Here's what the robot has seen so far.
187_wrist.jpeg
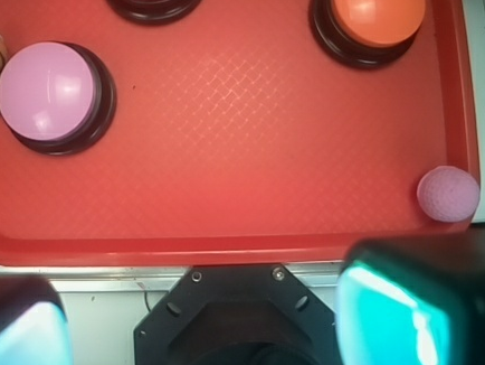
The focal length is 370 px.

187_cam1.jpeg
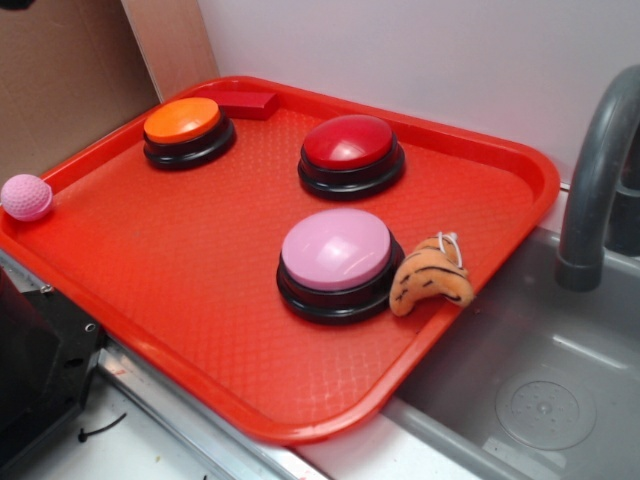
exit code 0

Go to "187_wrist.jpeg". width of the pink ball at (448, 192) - 4 cm
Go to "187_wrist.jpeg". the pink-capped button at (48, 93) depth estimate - 25 cm
